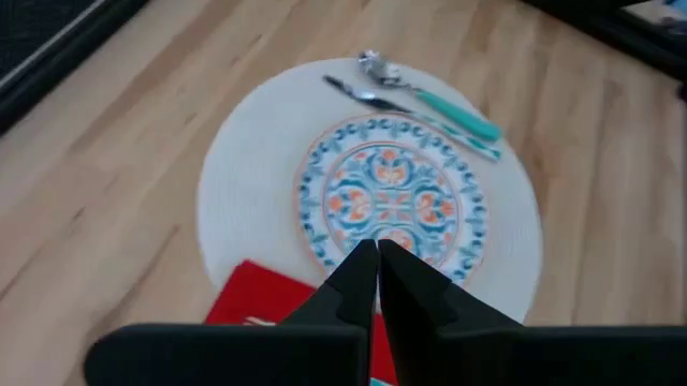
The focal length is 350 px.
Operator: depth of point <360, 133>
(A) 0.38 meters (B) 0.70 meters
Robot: A
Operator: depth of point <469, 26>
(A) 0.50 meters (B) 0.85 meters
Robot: A
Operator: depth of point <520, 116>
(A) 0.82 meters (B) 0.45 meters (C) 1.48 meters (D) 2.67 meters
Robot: B
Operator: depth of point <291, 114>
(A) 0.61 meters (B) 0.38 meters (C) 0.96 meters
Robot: B
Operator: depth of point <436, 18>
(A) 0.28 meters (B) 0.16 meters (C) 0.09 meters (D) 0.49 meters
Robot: D
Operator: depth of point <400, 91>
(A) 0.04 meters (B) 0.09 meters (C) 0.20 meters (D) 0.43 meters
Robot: D
